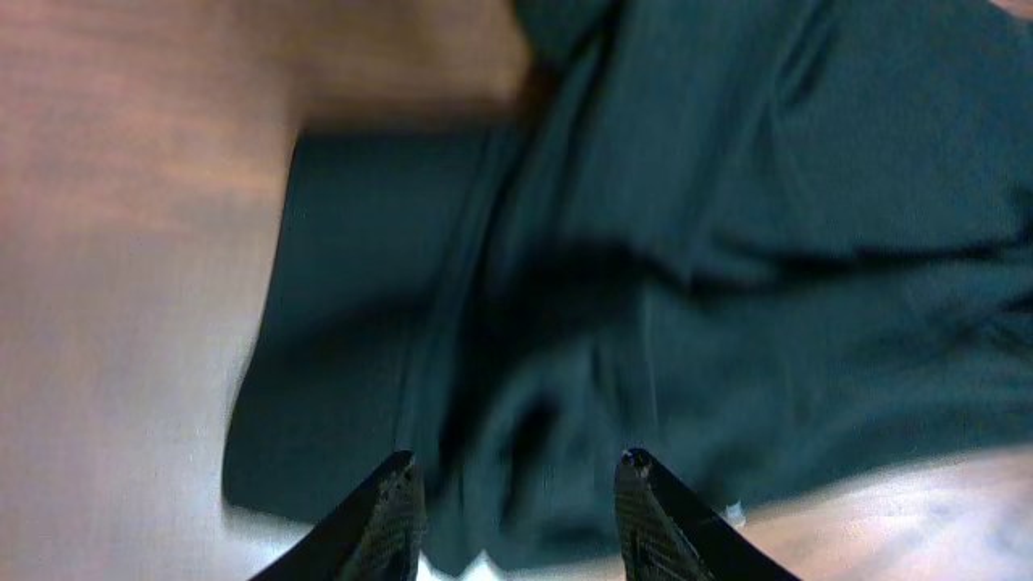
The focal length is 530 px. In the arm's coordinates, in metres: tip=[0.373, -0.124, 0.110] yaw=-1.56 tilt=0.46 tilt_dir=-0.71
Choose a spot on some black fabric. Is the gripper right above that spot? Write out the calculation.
Black fabric: pixel (704, 276)
Where the gripper would land: (422, 342)
Offset right in the picture ~ 0.129 m
Offset up in the picture ~ 0.025 m
Picture right, in the arm's axes = (cos(yaw), sin(yaw)) = (cos(-1.56), sin(-1.56)) = (0.011, -1.000)
Picture up, in the arm's axes = (-sin(yaw), cos(yaw)) = (1.000, 0.011)
Move = offset right * picture right + offset up * picture up = 0.129 * (0.011, -1.000) + 0.025 * (1.000, 0.011) = (0.026, -0.129) m
New position = tip + move = (0.373, -0.124) + (0.026, -0.129) = (0.399, -0.253) m
Distance to move = sqrt(0.026**2 + (-0.129)**2) = 0.132 m
Lined up (within 0.02 m)? 0.132 >= 0.02, so no
